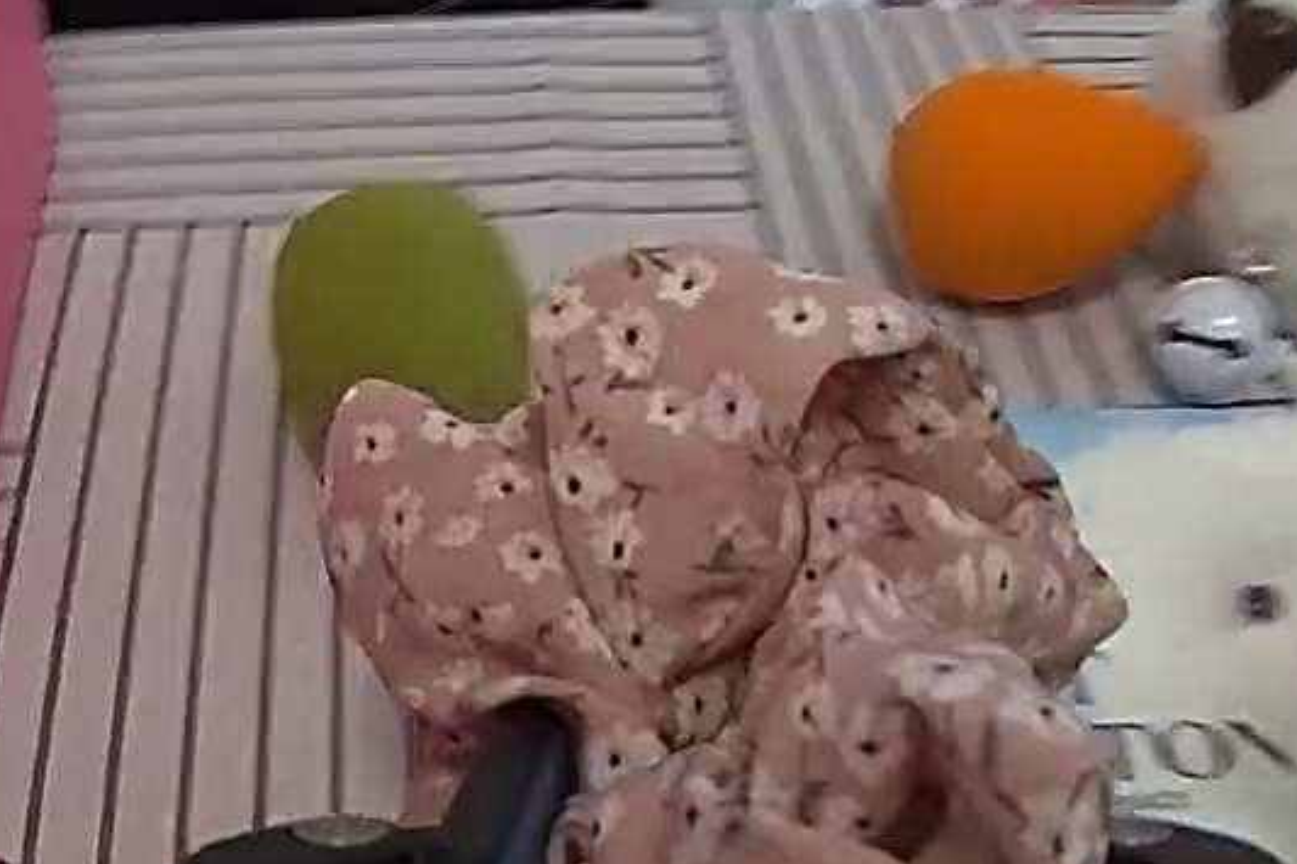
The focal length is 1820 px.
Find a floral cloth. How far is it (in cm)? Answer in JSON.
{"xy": [753, 534], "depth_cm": 14.1}
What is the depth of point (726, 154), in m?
0.340
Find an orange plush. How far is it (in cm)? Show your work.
Pixel: (1037, 183)
Edge pixels: (891, 187), (1193, 187)
Apparent size = 1193 - 891 = 302 px
Actual size ~ 5.0 cm
Depth = focal length * actual size / apparent size = 1820 * 5.0 / 302 = 30.1 cm
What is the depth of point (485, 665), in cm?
14.3
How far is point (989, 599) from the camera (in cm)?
13.6
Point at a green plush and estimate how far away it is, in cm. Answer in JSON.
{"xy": [402, 283], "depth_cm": 25.3}
